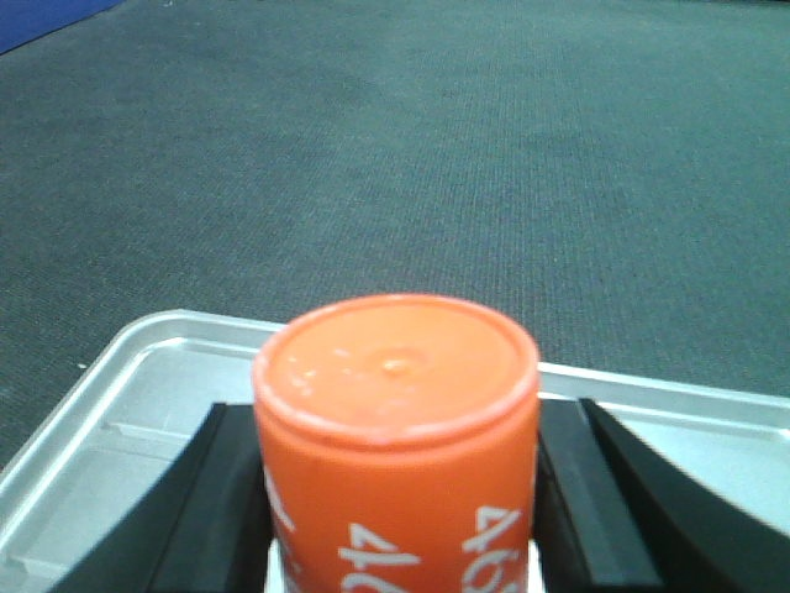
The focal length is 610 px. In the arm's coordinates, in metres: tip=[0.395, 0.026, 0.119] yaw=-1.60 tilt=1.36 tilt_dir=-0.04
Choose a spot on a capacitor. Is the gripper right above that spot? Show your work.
Capacitor: pixel (395, 409)
Spot straight below the gripper: (394, 427)
Offset right in the picture: about -0.001 m
Offset up in the picture: about -0.029 m, after correcting for the viewing angle (in raw pixels, the point is above the landing spot)
Picture right, in the arm's axes = (cos(yaw), sin(yaw)) = (cos(-1.60), sin(-1.60)) = (-0.029, -1.000)
Picture up, in the arm's axes = (-sin(yaw), cos(yaw)) = (1.000, -0.029)
Move = offset right * picture right + offset up * picture up = -0.001 * (-0.029, -1.000) + (-0.029) * (1.000, -0.029) = (-0.029, 0.002) m
New position = tip + move = (0.395, 0.026) + (-0.029, 0.002) = (0.366, 0.028) m
Distance to move = sqrt((-0.029)^2 + 0.002^2) = 0.029 m
Lined up (within 0.02 m)? 0.029 >= 0.02, so no
